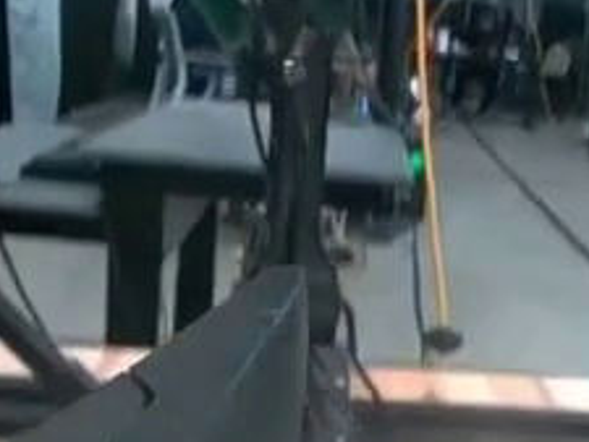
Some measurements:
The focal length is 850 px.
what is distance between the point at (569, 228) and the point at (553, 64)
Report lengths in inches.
62.1 in.
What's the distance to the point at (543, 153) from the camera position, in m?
5.925 m.
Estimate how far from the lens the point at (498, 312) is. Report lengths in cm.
342.7 cm.
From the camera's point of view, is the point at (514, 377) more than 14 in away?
Yep.
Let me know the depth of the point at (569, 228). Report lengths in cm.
468.3 cm.
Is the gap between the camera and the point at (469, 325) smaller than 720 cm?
Yep.
